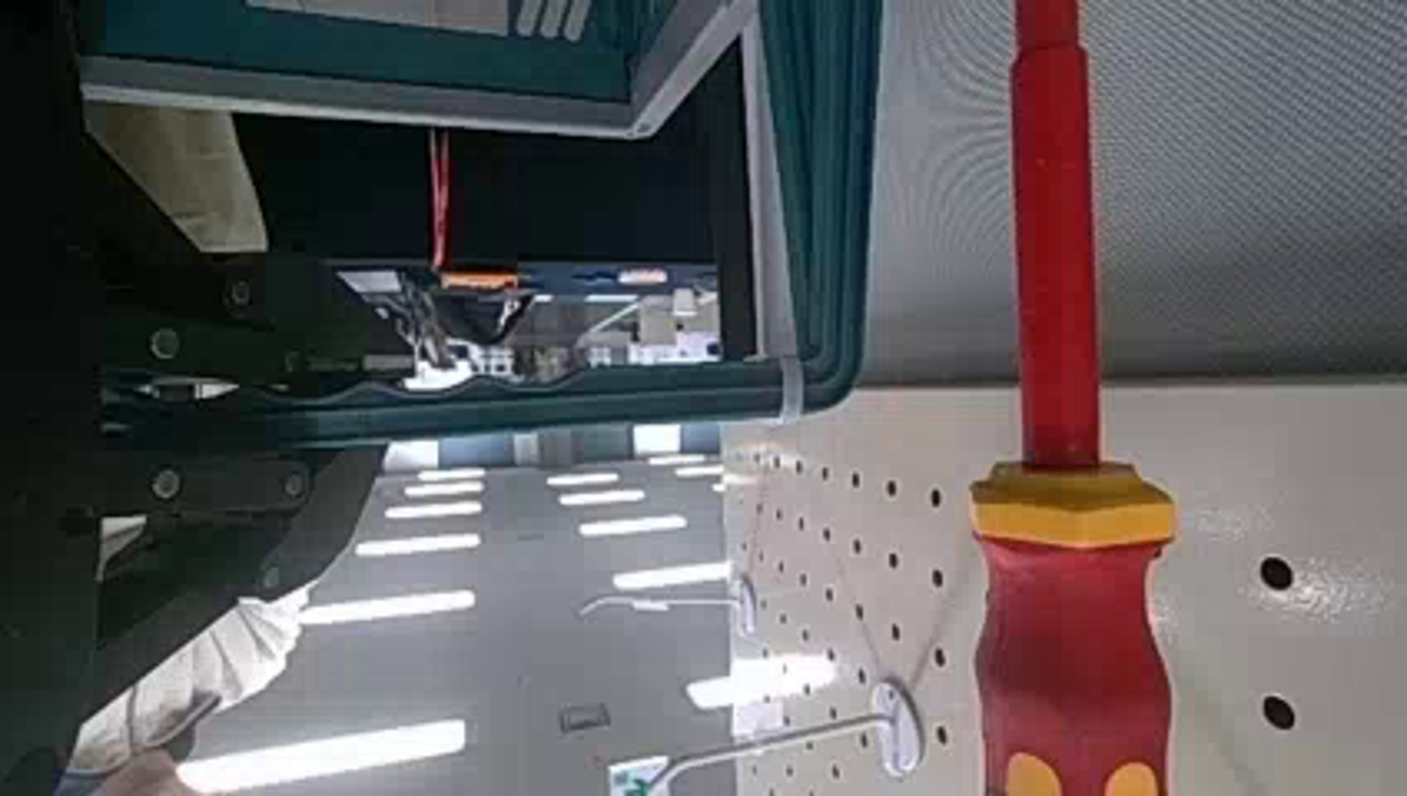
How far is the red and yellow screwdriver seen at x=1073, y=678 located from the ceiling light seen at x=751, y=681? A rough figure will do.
39 cm

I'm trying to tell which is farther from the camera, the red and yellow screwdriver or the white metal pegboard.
the white metal pegboard

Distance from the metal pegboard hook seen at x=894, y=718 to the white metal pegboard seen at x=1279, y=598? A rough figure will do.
17 cm

